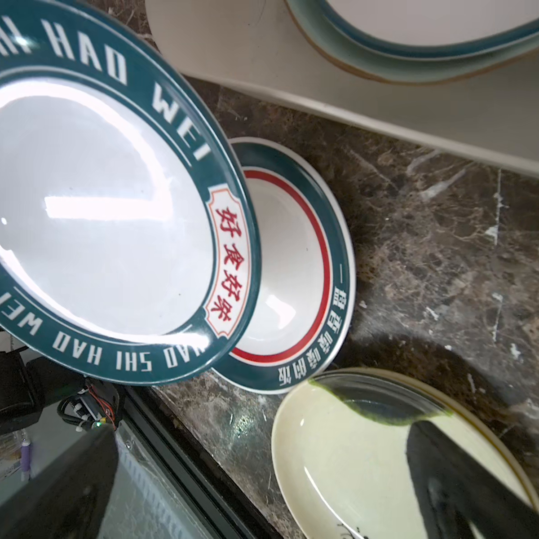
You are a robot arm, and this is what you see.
wrist camera vertical offset from the tool axis to the plate located at <37, 113>
In centimeters, please.
up: 8.4 cm
is the gripper right of the plate located at <37, 113>
(Y/N)
Y
The plate located at <37, 113> — depth? In centimeters, please.
about 12.9 cm
